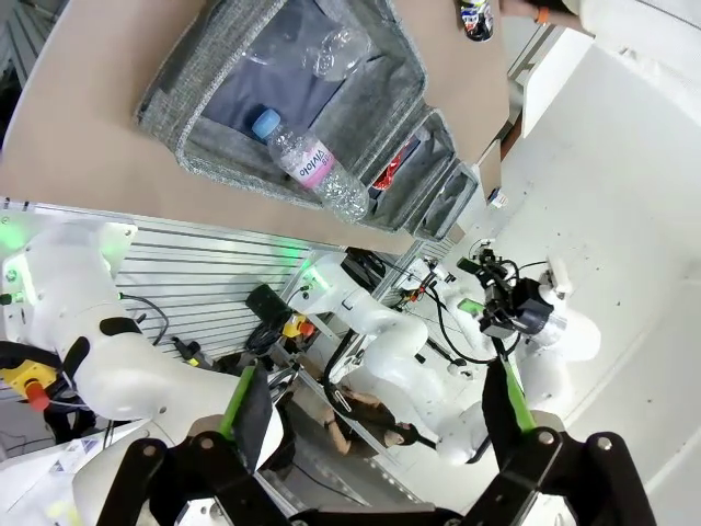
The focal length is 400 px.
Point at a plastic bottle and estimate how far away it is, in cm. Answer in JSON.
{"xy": [300, 153], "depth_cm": 41.8}
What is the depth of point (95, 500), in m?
0.26
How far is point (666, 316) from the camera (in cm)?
282.1
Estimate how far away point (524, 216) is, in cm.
354.4
